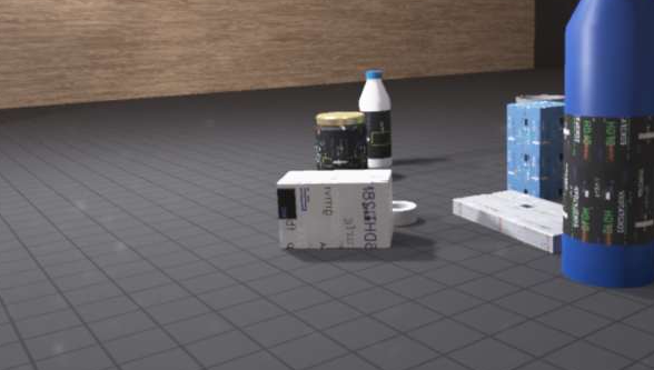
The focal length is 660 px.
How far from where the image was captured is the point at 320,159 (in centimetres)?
108.9

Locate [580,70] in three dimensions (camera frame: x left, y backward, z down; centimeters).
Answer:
(-22.2, -56.2, -10.0)

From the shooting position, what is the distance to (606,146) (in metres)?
0.556

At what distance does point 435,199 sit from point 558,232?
27.4 centimetres

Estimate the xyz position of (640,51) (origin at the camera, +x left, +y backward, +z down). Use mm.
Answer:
(-263, -533, -112)

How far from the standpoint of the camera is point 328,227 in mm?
738

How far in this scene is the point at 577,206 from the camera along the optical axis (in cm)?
58.7

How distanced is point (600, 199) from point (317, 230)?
1.008 ft

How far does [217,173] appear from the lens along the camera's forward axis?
3.992 ft

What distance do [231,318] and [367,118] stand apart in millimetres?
679

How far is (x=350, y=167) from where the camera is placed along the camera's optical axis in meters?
1.074

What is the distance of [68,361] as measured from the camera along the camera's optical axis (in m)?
0.513

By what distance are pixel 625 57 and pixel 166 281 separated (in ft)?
1.560

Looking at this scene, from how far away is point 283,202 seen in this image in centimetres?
74.0
